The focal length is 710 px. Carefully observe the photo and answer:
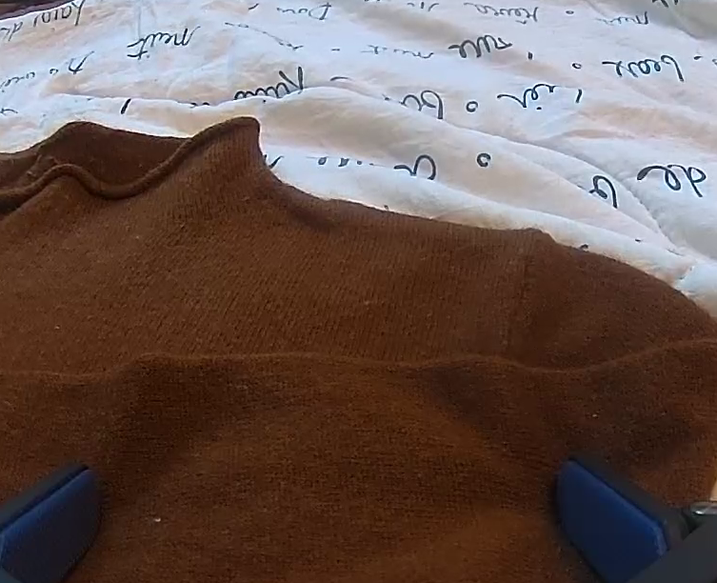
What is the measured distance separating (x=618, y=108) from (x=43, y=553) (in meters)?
0.255

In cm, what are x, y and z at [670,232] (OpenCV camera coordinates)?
(9.7, -1.8, 20.4)

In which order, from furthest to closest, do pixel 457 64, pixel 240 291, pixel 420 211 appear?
pixel 457 64 > pixel 420 211 > pixel 240 291

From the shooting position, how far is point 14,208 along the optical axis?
253 mm

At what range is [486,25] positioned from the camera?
0.359 m

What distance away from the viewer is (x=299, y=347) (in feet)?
0.579

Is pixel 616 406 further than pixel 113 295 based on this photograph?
No

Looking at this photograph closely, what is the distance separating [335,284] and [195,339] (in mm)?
41

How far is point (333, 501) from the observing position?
0.137 metres

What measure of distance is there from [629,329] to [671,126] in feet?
0.426

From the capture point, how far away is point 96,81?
34.6cm

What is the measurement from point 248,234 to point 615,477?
143mm

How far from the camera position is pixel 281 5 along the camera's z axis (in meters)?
0.404

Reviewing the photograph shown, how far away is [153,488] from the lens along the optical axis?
0.142 metres

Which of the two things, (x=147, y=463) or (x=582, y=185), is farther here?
(x=582, y=185)

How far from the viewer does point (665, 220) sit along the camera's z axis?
8.22 inches

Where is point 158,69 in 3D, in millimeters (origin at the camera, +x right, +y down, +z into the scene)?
(-103, -116, 345)

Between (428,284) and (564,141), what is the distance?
0.105 m

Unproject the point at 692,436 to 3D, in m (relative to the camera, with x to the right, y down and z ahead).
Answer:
(0.073, 0.031, 0.140)

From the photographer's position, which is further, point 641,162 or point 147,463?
point 641,162

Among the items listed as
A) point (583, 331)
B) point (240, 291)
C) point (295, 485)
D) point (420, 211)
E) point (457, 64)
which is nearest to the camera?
point (295, 485)

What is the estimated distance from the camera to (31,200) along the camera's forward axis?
0.247 m
